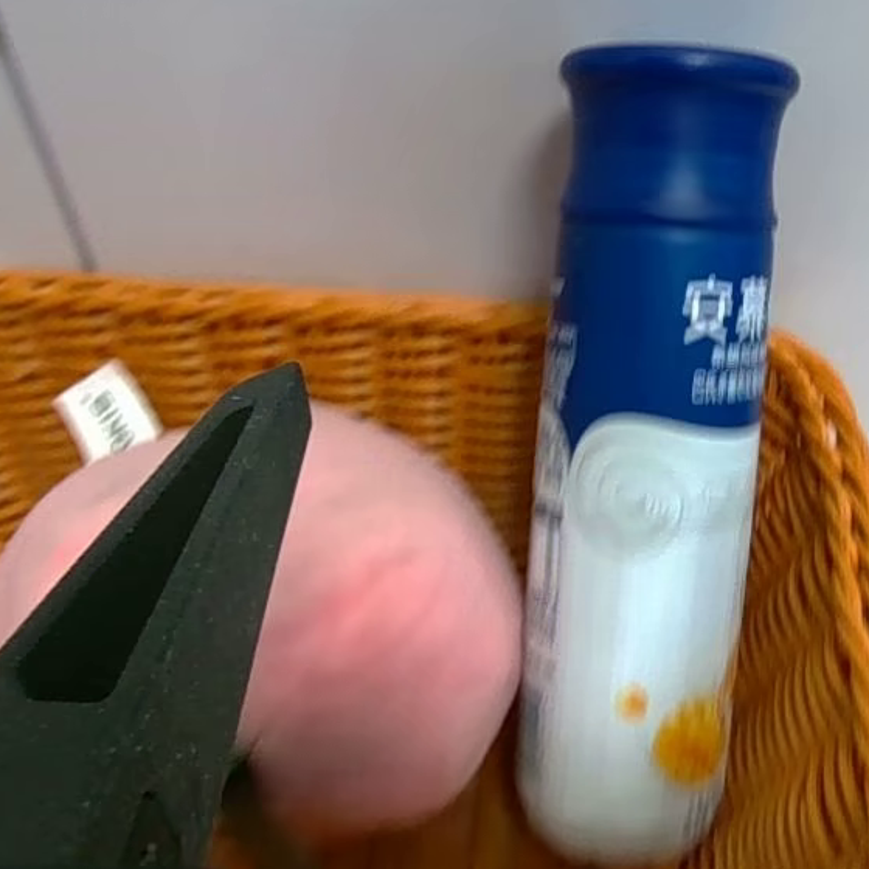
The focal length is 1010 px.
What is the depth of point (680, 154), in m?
0.198
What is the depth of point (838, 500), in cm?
23.9
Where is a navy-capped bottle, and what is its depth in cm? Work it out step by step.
Pixel: (646, 464)
Endpoints: (628, 865), (680, 47)
Span in the image = √((680 - 628)² + (865 - 47)²) = 820 px
True span ≈ 17.2 cm
Depth = focal length × true span / span in the image = 1010 × 17.2 / 820 = 21.2 cm
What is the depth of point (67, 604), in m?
0.088
